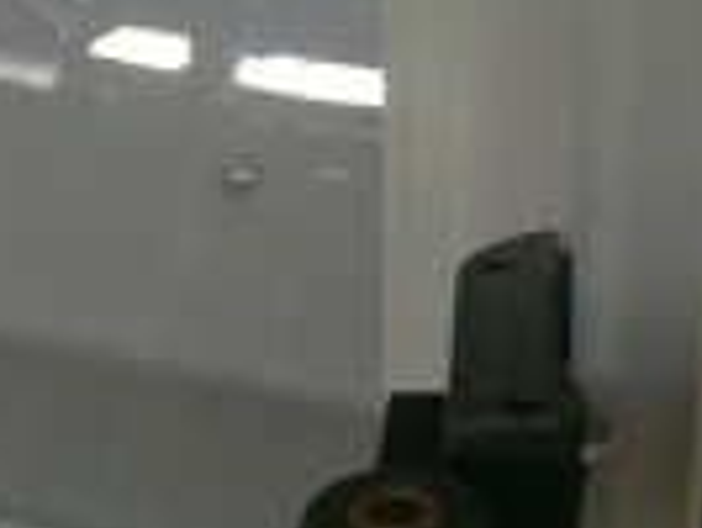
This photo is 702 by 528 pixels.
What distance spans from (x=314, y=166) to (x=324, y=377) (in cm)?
4.6

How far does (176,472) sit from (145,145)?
74mm

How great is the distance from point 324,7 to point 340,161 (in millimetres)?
36

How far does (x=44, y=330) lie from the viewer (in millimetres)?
264

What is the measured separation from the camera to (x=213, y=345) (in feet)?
0.824

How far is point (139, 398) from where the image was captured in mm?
254

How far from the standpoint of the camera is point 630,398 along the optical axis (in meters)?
0.077

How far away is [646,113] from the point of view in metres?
0.068

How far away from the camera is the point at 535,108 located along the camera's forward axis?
0.173 meters

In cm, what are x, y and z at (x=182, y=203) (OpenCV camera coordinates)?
(-3.6, -1.3, 26.0)

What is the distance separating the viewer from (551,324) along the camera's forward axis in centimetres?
9.2

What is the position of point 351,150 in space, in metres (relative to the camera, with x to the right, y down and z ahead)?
(0.001, -0.025, 0.251)

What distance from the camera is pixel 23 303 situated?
0.267 m

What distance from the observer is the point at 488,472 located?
0.254ft

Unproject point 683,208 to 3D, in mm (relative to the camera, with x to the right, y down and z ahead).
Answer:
(21, -4, 71)
